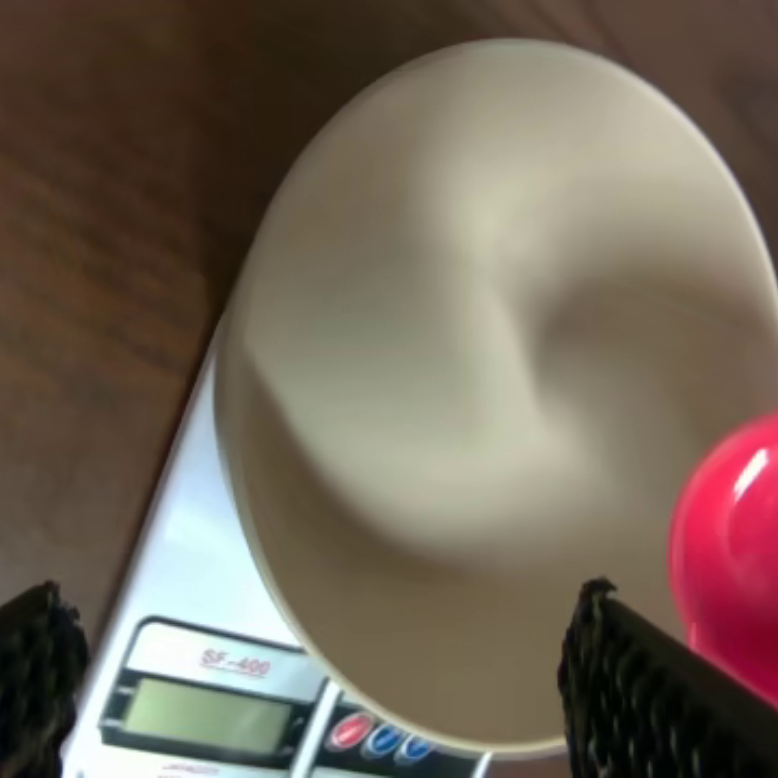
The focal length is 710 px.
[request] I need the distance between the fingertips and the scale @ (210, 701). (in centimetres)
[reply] 14.1
